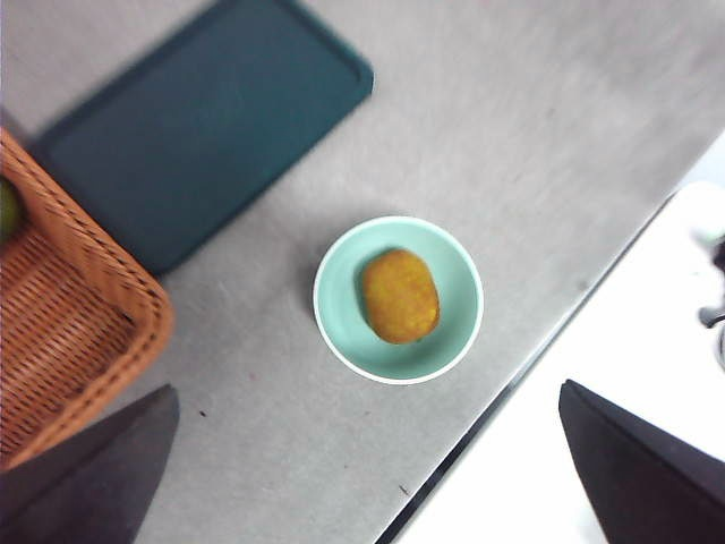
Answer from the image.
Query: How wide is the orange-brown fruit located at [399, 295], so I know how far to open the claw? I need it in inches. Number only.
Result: 2.1
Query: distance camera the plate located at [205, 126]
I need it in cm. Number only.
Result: 44.2
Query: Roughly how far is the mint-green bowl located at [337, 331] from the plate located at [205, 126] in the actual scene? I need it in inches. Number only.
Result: 8.3
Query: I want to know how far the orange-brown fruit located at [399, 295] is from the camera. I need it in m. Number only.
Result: 0.373
